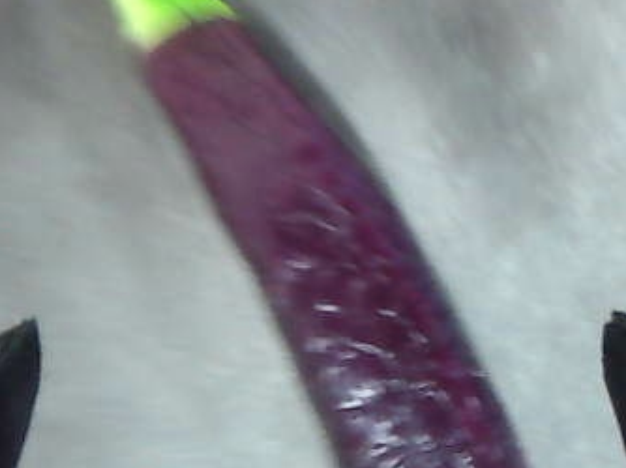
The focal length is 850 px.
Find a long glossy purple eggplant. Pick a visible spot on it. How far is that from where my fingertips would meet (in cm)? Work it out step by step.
Where the fingertips would meet: at (324, 345), depth ≈ 13.3 cm
Long glossy purple eggplant: at (405, 401), depth ≈ 18.0 cm
Ahead = object depth - fingertip depth = 18.0 - 13.3 = 4.7 cm
Right of the fingertips ≈ 1.7 cm
Down from the fingertips ≈ 2.1 cm
Straight-line distance = √(ahead² + right² + down²) = √(4.7² + 1.7² + 2.1²) = 5.4 cm
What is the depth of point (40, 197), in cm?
20.5
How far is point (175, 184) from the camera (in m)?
0.21
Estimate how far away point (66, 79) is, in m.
0.21
